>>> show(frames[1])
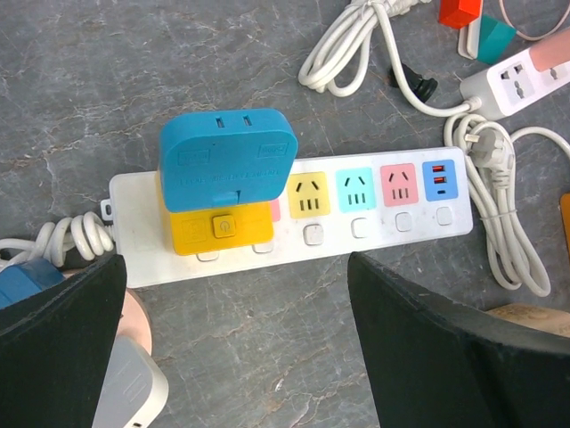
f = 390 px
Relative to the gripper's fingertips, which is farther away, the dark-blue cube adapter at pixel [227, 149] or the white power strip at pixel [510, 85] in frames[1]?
the white power strip

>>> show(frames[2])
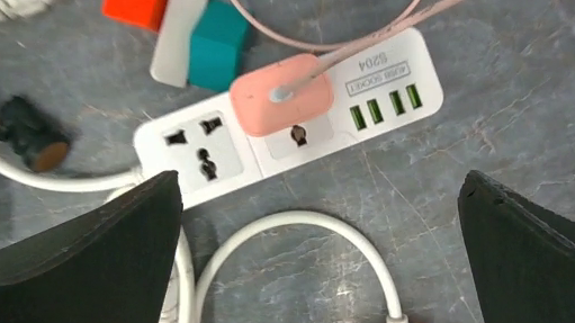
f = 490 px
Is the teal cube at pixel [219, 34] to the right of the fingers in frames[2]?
no

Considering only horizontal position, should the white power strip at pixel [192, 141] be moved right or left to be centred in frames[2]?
right

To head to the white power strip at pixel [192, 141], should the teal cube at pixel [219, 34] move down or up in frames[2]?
down

